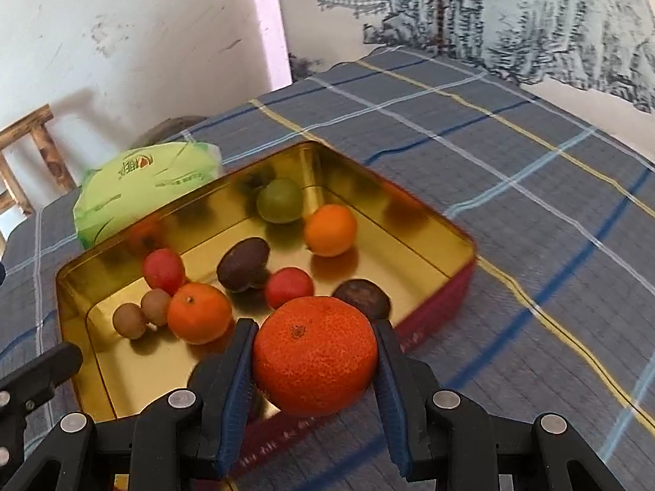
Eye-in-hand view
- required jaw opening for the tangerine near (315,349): 36mm
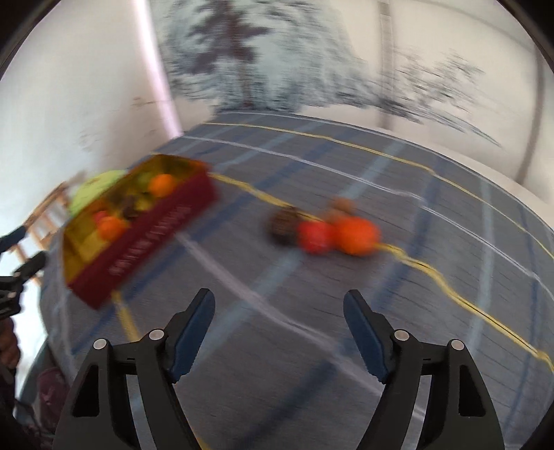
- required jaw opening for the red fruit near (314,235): 31mm
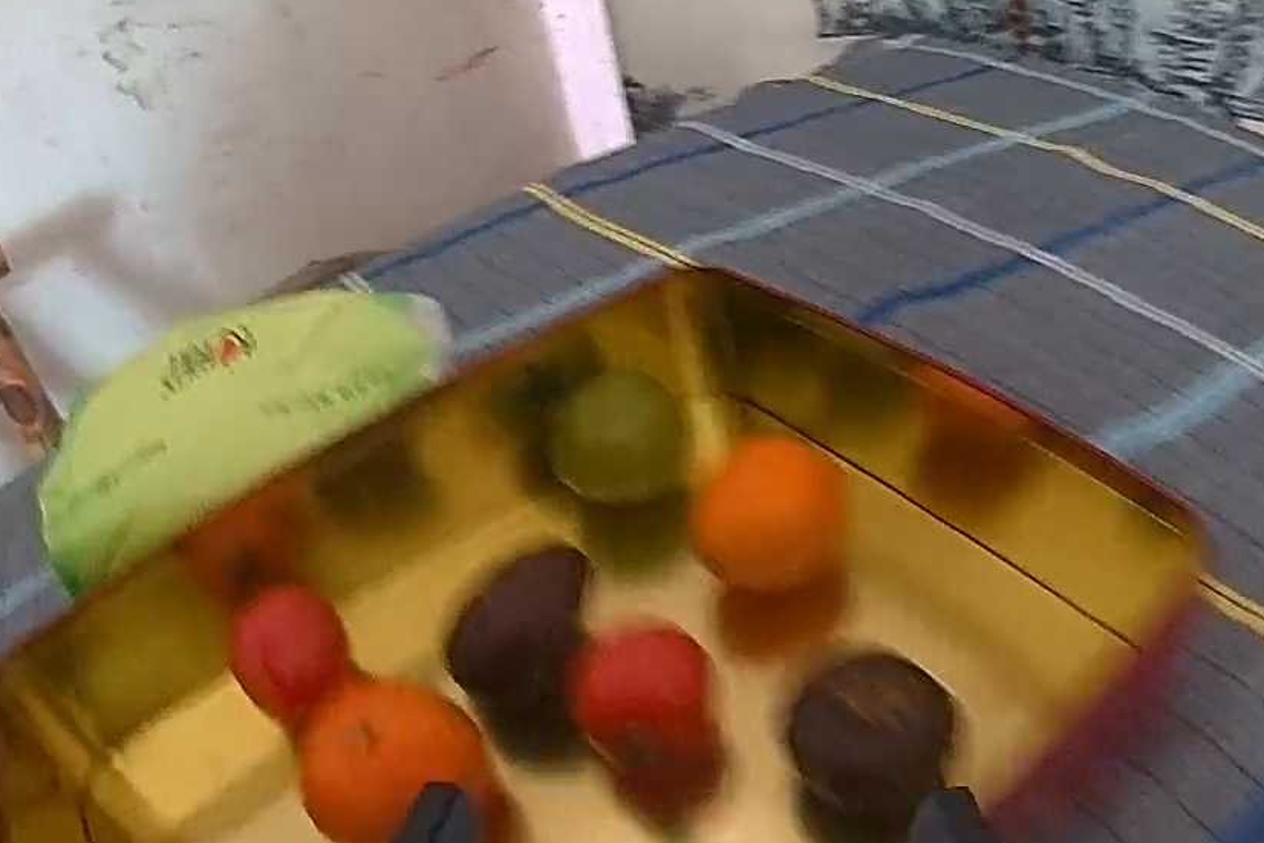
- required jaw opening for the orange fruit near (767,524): 37mm
